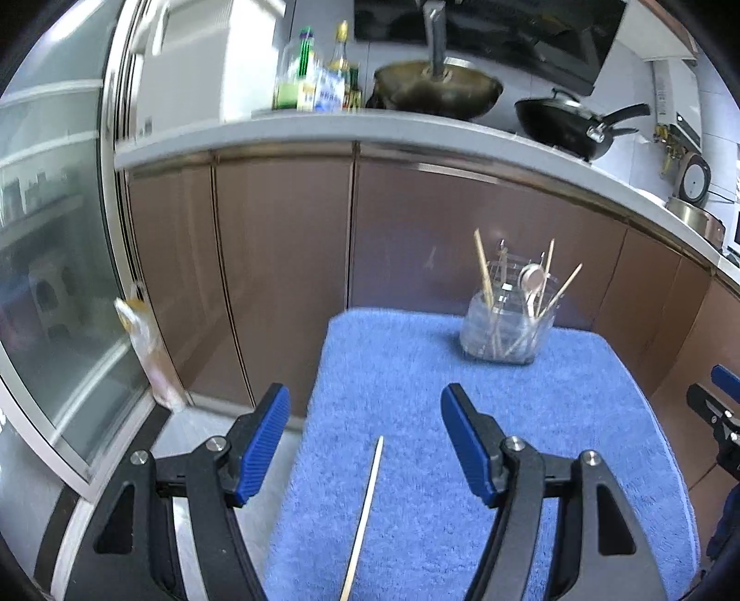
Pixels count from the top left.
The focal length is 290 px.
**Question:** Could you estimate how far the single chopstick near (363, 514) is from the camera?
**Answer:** 214 mm

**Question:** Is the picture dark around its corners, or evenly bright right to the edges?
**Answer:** The corners are dark, with a rounded black border around the view.

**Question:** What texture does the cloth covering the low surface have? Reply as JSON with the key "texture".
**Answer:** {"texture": "fuzzy"}

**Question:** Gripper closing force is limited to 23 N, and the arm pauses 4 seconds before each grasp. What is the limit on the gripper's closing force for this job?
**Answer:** The gripper's closing force is limited to 23 N.

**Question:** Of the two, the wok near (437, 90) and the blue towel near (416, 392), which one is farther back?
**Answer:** the wok

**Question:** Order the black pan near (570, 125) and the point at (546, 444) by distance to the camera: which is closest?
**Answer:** the point at (546, 444)

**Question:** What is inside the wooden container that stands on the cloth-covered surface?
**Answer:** It's clear, not wooden; it holds sticks and utensils.

